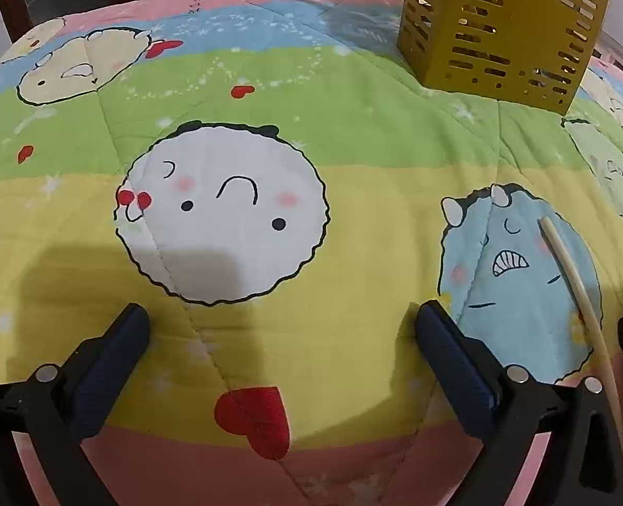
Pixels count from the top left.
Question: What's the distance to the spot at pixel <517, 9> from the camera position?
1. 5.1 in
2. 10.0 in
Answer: 1

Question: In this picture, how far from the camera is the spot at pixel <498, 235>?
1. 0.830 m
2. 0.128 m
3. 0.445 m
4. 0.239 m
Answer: 2

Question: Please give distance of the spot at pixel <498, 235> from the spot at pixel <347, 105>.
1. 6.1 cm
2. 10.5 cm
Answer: 2

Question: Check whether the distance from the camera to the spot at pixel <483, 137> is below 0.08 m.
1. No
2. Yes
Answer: 1

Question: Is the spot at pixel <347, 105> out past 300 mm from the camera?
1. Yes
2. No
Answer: 2

